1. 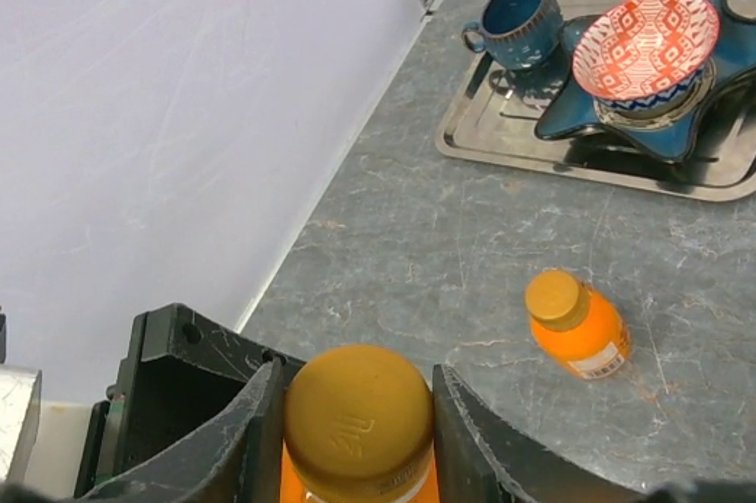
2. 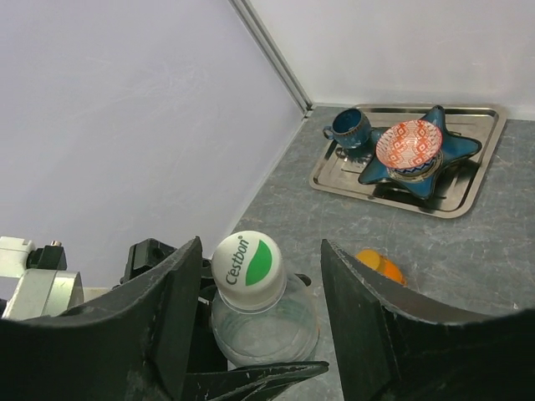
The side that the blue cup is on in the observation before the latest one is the right.
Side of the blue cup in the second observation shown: right.
